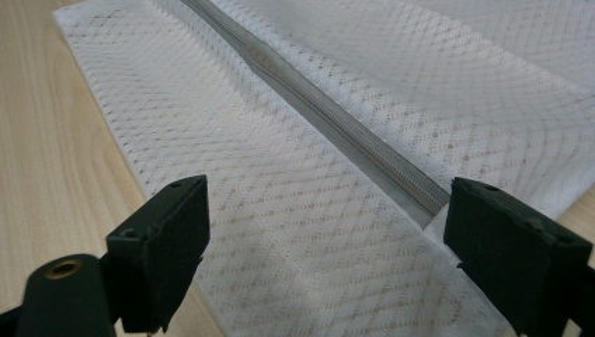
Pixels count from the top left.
Measured from the camera, the point at (x=424, y=20) is 18.6 centimetres away.
Seen from the camera, the point at (x=117, y=138) lies at a depth of 14.7 centimetres.
The distance from the point at (x=117, y=138) to the point at (x=343, y=288) is 12.5 centimetres.
